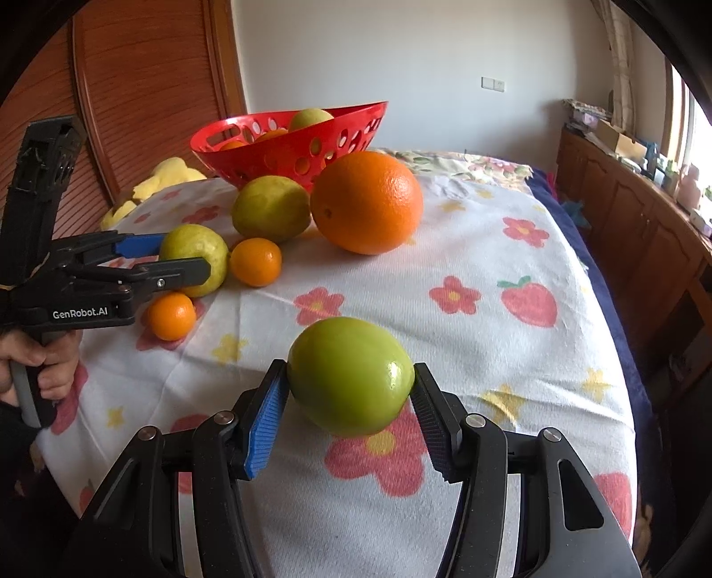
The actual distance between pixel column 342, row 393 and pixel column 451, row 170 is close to 1.198 metres.
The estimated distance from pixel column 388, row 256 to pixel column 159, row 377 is 0.191 metres.
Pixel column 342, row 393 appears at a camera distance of 0.090 metres.
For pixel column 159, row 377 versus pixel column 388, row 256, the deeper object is pixel column 388, row 256.
